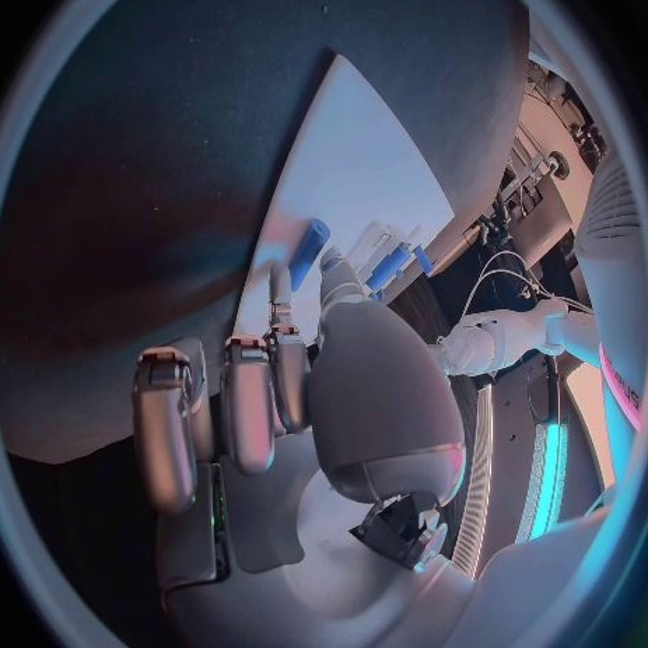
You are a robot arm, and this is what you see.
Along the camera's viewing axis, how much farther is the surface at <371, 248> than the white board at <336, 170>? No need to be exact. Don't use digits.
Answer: Eight centimetres
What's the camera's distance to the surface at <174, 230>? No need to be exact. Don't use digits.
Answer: Seven centimetres
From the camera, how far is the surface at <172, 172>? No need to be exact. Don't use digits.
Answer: Five centimetres
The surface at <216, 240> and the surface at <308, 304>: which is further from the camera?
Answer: The surface at <308, 304>
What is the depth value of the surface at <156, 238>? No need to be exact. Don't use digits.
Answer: Six centimetres
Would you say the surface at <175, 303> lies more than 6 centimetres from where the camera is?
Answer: Yep
